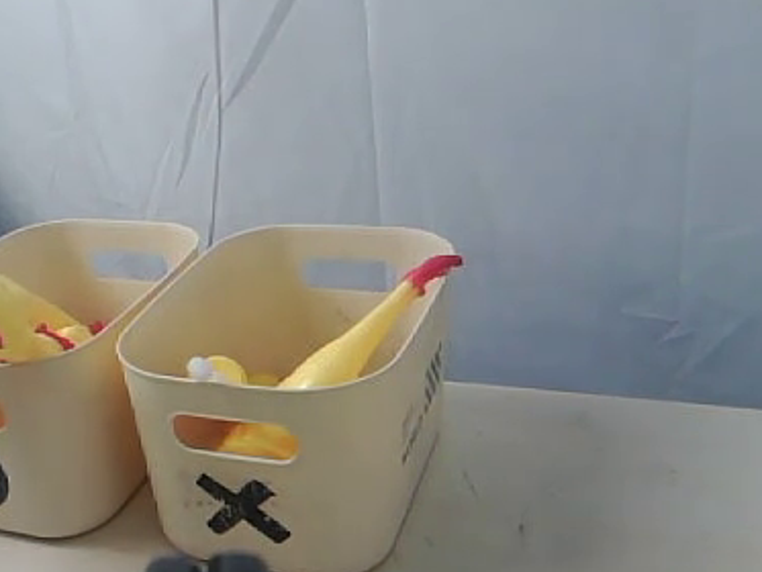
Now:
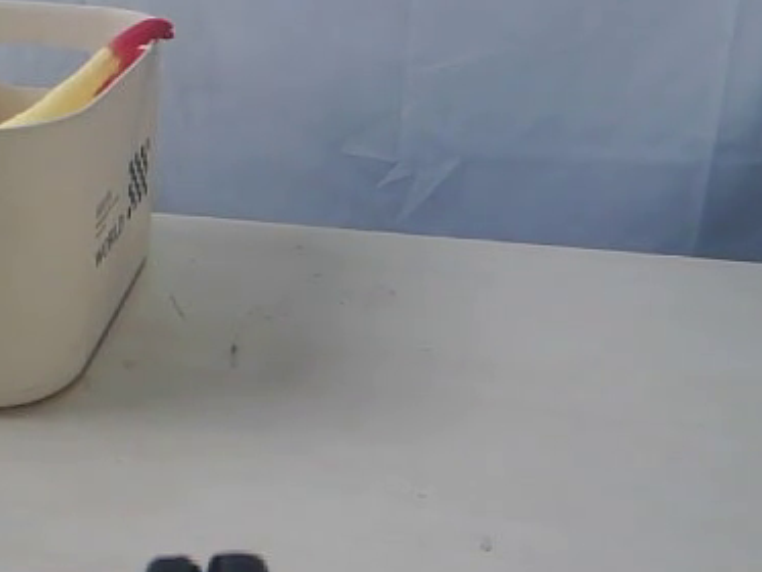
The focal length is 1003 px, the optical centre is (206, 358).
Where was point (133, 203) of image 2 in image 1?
[429, 398]
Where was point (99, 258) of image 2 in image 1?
[404, 458]
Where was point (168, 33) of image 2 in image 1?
[459, 262]
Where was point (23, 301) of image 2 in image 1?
[347, 503]
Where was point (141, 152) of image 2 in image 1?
[436, 356]
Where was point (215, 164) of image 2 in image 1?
[498, 323]
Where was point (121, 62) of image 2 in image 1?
[420, 293]
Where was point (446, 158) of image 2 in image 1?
[728, 318]
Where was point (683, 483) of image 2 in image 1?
out of view
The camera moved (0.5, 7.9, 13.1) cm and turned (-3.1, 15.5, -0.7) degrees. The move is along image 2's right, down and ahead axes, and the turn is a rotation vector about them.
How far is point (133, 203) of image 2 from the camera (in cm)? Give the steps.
Match in image 1: (429, 398)
Lens distortion: small
With the camera's turn undone = (429, 398) rotated by (3.1, -15.5, 0.7) degrees = (154, 344)
Parallax in y = 344 - 203 = 141 px
Pixels from centre = 344 - 358 = -14 px
Depth = (focal length × move down - pixels from centre × move ahead) / parallax = (1003 × 7.9 - (-14) × 13.1) / 141 = (7923.7 - (-183.4)) / 141 = 8107.1 / 141 = 57.5 cm
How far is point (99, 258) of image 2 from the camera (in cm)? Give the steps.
Match in image 1: (404, 458)
Lens distortion: small
With the camera's turn undone = (404, 458) rotated by (3.1, -15.5, 0.7) degrees = (129, 403)
Parallax in y = 403 - 258 = 145 px
Pixels from centre = 403 - 358 = 45 px
Depth = (focal length × move down - pixels from centre × move ahead) / parallax = (1003 × 7.9 - 45 × 13.1) / 145 = (7923.7 - 589.5) / 145 = 7334.2 / 145 = 50.6 cm
